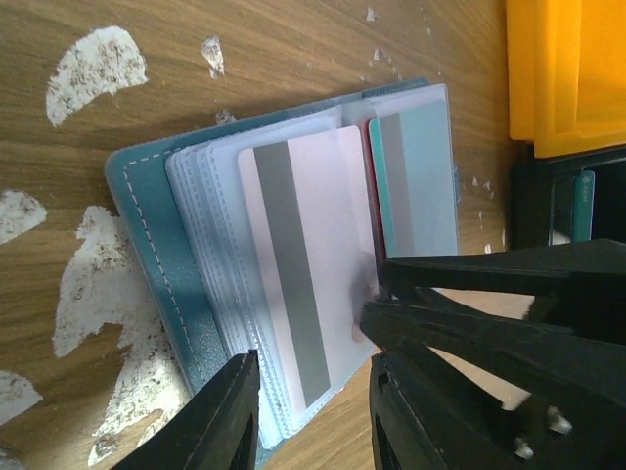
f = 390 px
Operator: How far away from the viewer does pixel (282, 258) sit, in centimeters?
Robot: 11.3 cm.
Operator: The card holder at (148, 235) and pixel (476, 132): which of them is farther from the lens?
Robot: Pixel (476, 132).
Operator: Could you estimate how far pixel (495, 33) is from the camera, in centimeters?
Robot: 25.5 cm.
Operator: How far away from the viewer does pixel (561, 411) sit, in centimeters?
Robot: 9.5 cm.
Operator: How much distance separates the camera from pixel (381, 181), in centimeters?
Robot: 14.6 cm.
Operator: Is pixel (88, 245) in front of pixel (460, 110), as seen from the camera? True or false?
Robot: True.
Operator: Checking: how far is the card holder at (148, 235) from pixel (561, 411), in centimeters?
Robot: 11.0 cm.
